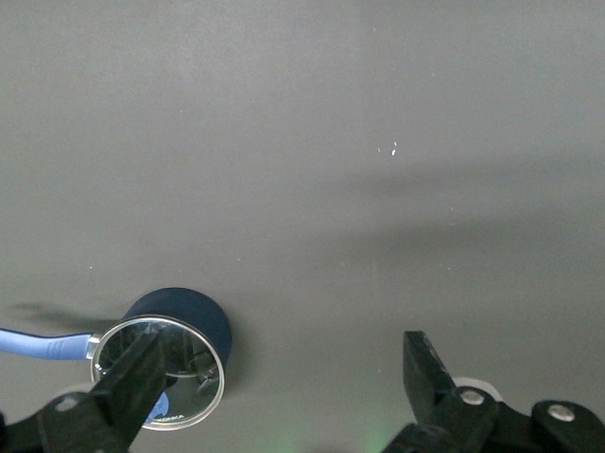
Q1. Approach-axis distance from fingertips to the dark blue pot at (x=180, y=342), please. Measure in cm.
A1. 34.8 centimeters

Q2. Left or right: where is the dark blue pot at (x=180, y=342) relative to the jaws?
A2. Left

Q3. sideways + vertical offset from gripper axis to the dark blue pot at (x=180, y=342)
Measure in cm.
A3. Left by 15.7 centimeters and down by 14.7 centimeters

